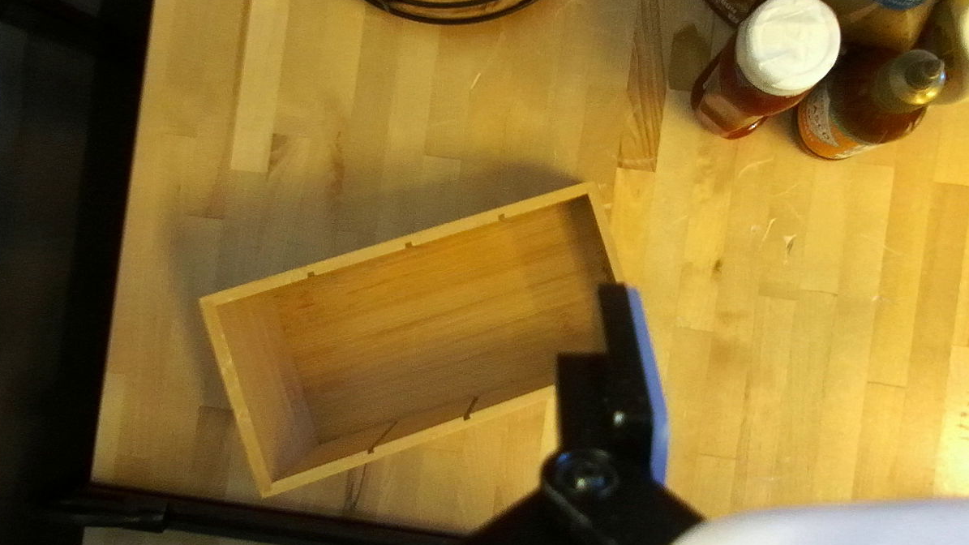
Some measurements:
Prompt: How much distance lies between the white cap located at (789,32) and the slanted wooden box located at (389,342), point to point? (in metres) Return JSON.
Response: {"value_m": 0.340}

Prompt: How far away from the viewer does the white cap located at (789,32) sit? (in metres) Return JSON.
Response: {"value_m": 0.465}

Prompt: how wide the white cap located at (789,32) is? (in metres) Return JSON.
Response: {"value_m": 0.058}

